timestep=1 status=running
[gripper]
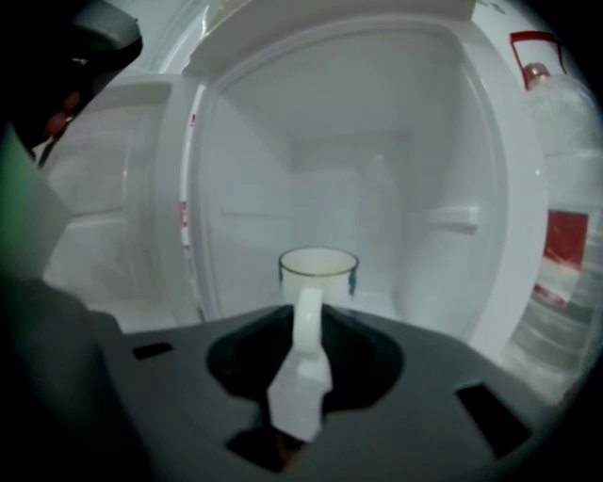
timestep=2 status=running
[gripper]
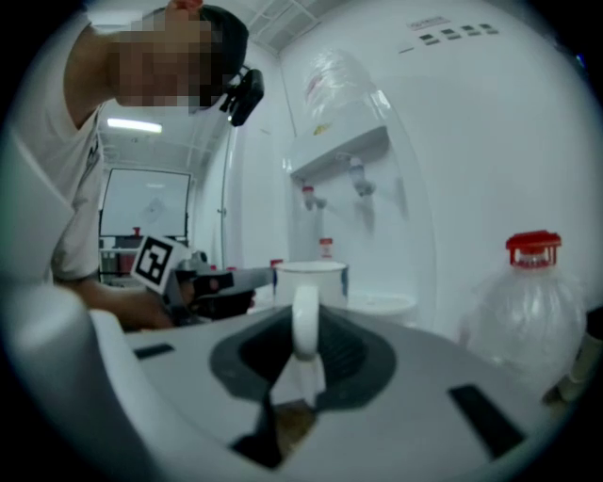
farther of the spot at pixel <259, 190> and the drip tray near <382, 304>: the spot at pixel <259, 190>
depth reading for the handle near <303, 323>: 92 millimeters
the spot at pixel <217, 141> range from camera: 2684 millimeters
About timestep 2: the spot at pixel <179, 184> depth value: 1539 millimeters
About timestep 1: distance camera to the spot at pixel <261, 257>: 208 millimeters
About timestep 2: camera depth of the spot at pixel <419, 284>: 162 millimeters
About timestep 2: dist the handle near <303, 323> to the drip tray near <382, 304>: 158 millimeters
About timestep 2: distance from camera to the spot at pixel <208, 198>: 2481 millimeters
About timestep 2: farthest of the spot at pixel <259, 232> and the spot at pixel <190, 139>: the spot at pixel <190, 139>
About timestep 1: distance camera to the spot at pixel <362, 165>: 203 millimeters
